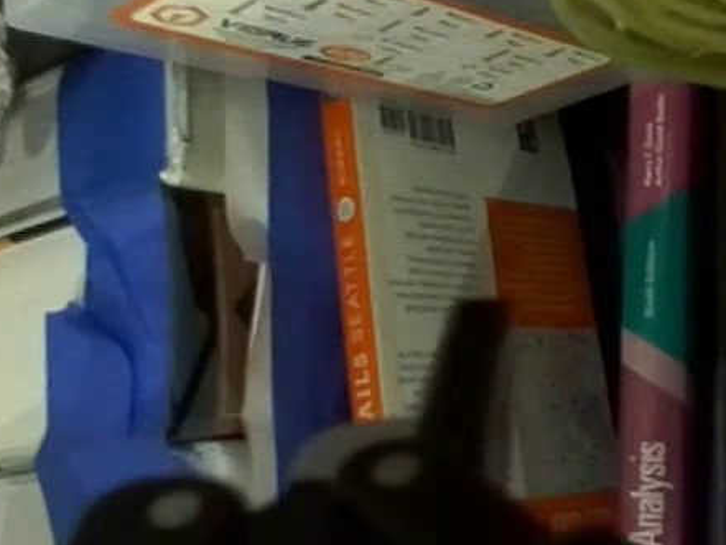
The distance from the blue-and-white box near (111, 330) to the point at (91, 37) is 9.5 cm.
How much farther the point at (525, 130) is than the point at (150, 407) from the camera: 7.6 cm.
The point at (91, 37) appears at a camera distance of 32.3 cm.
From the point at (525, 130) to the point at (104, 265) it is 15.1 cm.
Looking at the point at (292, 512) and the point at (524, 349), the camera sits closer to the point at (292, 512).
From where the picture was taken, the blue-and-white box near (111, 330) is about 37.9 cm away.
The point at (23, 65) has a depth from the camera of 40.4 cm.
